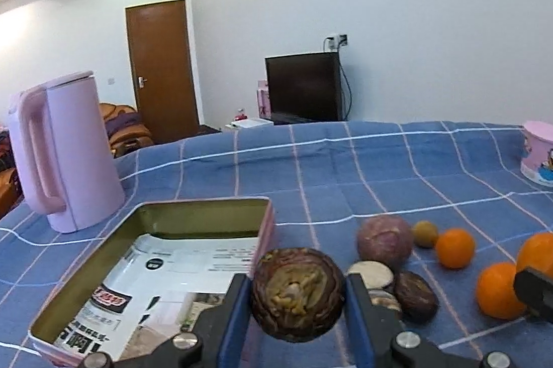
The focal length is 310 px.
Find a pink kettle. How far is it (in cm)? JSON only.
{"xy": [64, 159], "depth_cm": 31.6}
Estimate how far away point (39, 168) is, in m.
0.298
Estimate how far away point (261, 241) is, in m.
0.227
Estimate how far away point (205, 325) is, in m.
0.086
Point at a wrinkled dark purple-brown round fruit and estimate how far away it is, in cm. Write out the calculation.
Pixel: (298, 286)
Edge pixels: (252, 295), (343, 295)
Span in pixels = 343 - 252 = 91 px
Actual span ≈ 3.3 cm
Depth = focal length * actual span / span in pixels = 310 * 3.3 / 91 = 11.2 cm
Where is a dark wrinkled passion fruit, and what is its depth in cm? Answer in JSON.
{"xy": [419, 301], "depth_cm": 18.5}
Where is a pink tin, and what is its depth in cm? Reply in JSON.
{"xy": [550, 145], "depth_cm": 34.2}
